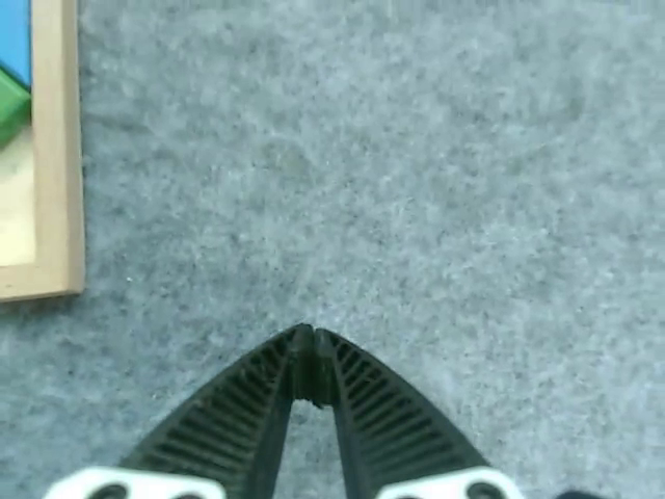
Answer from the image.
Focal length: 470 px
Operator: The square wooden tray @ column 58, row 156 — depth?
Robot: 5.3 inches.
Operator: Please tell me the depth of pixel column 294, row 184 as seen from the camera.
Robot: 5.5 inches.
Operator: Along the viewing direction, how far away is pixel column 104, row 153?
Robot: 5.6 inches.
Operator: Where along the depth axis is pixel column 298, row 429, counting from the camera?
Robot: 5.1 inches.
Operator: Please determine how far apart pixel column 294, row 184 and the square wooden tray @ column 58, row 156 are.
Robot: 2.6 inches.
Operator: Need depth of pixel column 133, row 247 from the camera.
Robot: 5.4 inches.
